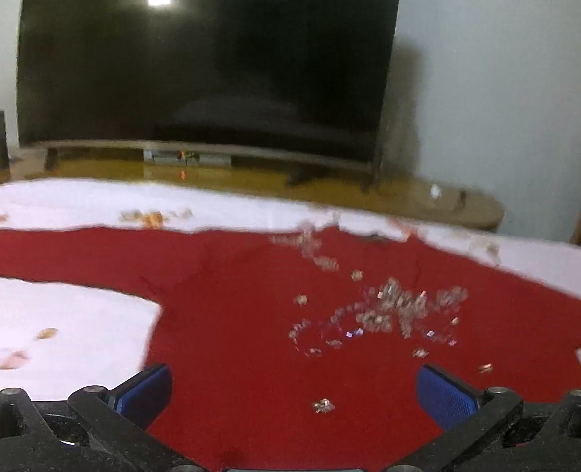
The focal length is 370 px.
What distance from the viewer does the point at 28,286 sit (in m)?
0.314

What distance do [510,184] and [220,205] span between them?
3.833 ft

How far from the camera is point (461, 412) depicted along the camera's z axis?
0.099m

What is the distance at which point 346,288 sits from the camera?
388 mm

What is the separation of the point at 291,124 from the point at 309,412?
87.6cm

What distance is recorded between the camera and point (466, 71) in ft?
3.633

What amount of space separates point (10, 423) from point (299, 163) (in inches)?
40.81

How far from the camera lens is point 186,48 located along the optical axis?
0.920 m

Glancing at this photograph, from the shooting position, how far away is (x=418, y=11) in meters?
1.039

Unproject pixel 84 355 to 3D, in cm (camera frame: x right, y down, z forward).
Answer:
(-16.1, 8.9, 25.1)

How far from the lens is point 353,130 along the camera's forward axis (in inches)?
39.05

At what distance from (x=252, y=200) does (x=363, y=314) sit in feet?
1.048

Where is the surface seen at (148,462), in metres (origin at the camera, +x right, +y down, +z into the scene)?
(-0.028, 0.043, 0.060)

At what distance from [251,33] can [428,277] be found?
0.796 m

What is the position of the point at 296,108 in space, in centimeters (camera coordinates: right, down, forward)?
(1.6, -34.5, 97.9)

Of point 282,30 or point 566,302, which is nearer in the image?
point 566,302

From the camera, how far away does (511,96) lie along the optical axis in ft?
3.663

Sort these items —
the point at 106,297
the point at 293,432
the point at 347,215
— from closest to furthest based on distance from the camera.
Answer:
the point at 293,432
the point at 106,297
the point at 347,215

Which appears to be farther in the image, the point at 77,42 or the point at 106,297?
the point at 77,42

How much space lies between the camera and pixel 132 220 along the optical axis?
0.479 metres

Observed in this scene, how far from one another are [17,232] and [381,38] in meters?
0.913

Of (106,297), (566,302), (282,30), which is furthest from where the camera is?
(282,30)

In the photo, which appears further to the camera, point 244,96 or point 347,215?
point 244,96
